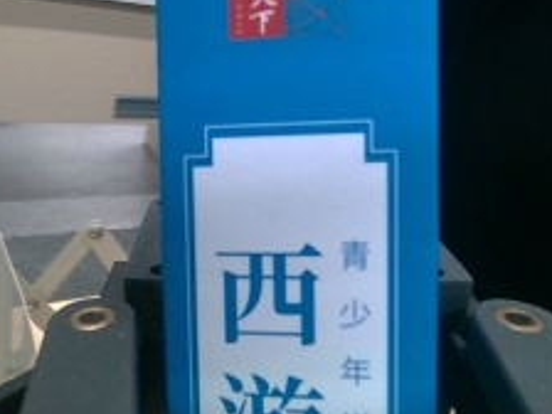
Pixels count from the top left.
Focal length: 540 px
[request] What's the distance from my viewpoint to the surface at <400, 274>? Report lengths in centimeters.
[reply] 7.0 cm
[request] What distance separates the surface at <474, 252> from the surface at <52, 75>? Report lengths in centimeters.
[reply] 122.7 cm
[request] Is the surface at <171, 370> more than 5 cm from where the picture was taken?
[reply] yes
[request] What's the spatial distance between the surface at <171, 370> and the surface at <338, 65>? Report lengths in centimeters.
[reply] 4.7 cm
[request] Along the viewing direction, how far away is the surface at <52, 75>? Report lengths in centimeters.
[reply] 138.4 cm
